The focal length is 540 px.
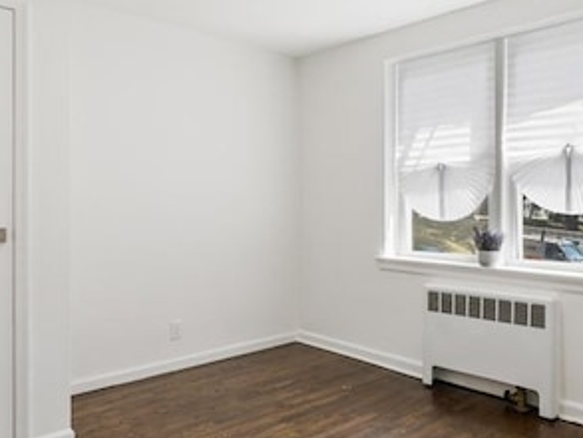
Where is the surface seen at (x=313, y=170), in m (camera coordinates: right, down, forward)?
(0.21, -0.43, 4.63)

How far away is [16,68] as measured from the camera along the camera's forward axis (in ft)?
8.62

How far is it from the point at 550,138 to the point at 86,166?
2928 millimetres

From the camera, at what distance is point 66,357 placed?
2.84 m

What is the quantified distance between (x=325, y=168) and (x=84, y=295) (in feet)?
6.71

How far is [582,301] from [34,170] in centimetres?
290

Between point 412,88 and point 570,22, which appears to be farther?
point 412,88

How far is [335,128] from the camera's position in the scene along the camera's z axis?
4.40 m

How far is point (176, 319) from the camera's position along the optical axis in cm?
406

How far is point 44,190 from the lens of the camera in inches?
108

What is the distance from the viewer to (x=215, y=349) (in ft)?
14.0

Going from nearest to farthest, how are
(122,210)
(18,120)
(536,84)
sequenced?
(18,120) → (536,84) → (122,210)

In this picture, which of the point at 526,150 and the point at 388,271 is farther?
the point at 388,271

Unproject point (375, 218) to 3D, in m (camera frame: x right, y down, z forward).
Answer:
(0.66, -0.01, 4.10)

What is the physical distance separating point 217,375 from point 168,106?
76.9 inches

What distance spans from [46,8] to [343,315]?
115 inches

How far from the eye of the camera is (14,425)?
269 cm

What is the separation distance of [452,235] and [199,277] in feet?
6.26

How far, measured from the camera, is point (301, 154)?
15.6 feet

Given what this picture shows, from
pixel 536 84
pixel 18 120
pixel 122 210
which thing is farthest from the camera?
pixel 122 210

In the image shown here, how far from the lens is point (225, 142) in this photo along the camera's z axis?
433 centimetres

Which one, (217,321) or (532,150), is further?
(217,321)

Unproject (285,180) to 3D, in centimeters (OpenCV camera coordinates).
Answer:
(-3, -34, 471)
